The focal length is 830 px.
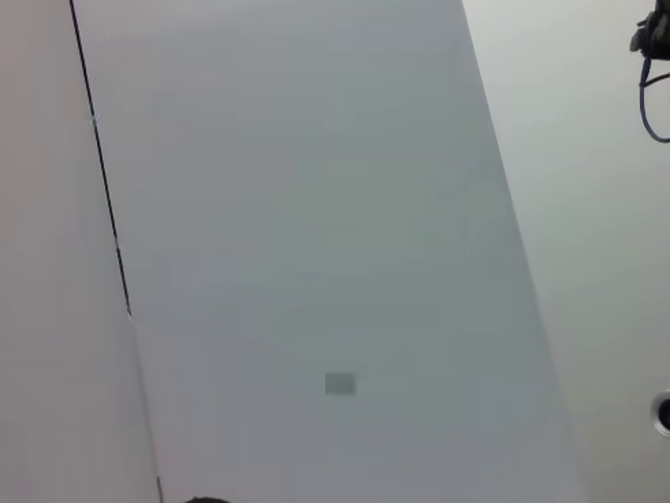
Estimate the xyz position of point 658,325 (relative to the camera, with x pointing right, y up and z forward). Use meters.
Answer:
(0.729, -0.168, 1.920)

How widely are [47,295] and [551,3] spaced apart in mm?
1590

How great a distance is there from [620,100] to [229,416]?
56.89 inches

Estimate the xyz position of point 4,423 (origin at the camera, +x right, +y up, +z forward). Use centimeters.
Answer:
(-25.4, -13.2, 64.5)

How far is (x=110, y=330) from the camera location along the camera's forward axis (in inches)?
32.74

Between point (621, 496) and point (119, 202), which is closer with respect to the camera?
point (119, 202)

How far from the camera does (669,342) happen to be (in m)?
1.915

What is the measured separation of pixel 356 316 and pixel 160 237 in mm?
224

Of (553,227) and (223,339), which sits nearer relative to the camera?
(223,339)

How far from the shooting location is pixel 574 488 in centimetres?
78.9

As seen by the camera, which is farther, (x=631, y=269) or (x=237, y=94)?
(x=631, y=269)

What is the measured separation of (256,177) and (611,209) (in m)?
1.301

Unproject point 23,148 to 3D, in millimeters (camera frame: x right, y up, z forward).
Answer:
(-286, 95, 763)

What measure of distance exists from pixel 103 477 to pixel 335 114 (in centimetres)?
41.8

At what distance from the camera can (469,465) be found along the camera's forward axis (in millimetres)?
803

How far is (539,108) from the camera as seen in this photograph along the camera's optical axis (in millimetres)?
1984

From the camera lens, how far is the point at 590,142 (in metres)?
1.962

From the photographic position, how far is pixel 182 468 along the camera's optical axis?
2.769 ft

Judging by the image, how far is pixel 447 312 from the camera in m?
0.821

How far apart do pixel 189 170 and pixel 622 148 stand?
1.356m

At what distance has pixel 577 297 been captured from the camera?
1954mm
